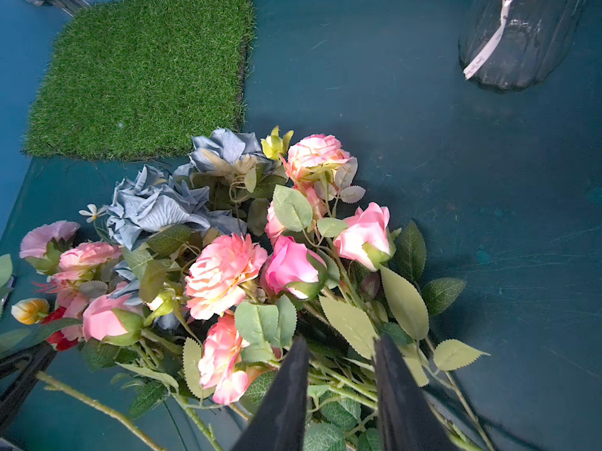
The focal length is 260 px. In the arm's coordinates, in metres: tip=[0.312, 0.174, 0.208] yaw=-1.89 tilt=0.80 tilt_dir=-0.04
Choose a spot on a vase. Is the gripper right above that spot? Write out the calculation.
Vase: pixel (537, 21)
Where the gripper would land: (392, 316)
Gap right in the picture ≈ 0.134 m
Gap up in the picture ≈ 0.218 m
Picture right, in the arm's axes = (cos(yaw), sin(yaw)) = (cos(-1.89), sin(-1.89)) = (-0.314, -0.949)
Picture up, in the arm's axes = (-sin(yaw), cos(yaw)) = (0.949, -0.314)
Move = gap right × picture right + gap up × picture up = 0.134 × (-0.314, -0.949) + 0.218 × (0.949, -0.314) = (0.165, -0.196) m
Target = tip + move = (0.312, 0.174) + (0.165, -0.196) = (0.477, -0.022) m
Distance to move = √(0.165² + (-0.196)²) = 0.256 m
Lined up (within 0.02 m)? 0.256 ≥ 0.02, so no
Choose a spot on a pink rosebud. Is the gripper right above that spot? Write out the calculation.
Pink rosebud: pixel (366, 225)
Where the gripper would land: (392, 316)
Gap right in the picture ≈ -0.017 m
Gap up in the picture ≈ 0.080 m
Picture right, in the arm's axes = (cos(yaw), sin(yaw)) = (cos(-1.89), sin(-1.89)) = (-0.314, -0.949)
Picture up, in the arm's axes = (-sin(yaw), cos(yaw)) = (0.949, -0.314)
Move = gap right × picture right + gap up × picture up = -0.017 × (-0.314, -0.949) + 0.080 × (0.949, -0.314) = (0.081, -0.009) m
Target = tip + move = (0.312, 0.174) + (0.081, -0.009) = (0.393, 0.165) m
Distance to move = √(0.081² + (-0.009)²) = 0.081 m
Lined up (within 0.02 m)? 0.081 ≥ 0.02, so no
